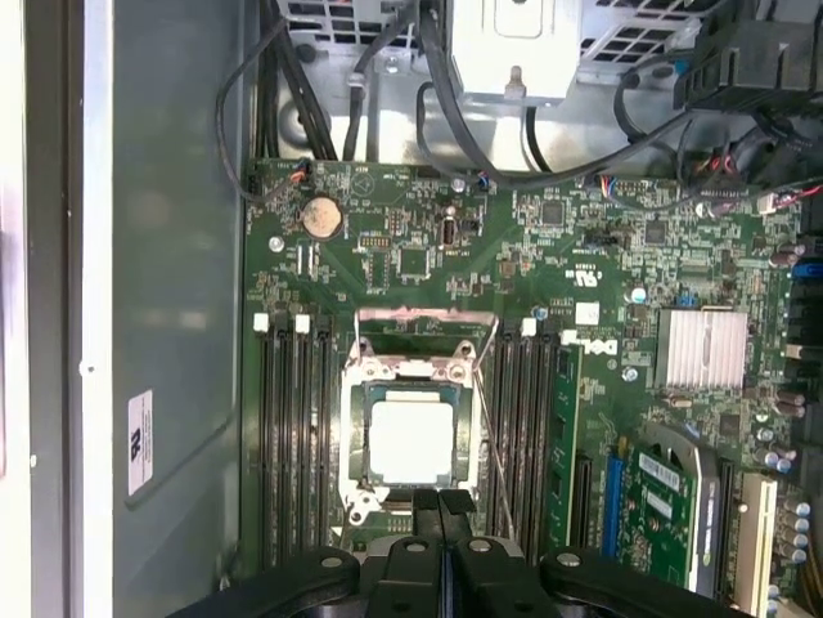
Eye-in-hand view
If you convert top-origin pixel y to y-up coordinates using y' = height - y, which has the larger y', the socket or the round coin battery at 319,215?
The round coin battery.
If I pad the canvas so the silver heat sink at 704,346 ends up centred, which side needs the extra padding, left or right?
Right.
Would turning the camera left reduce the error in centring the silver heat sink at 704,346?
No.
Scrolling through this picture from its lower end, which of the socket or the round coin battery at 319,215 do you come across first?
The socket.
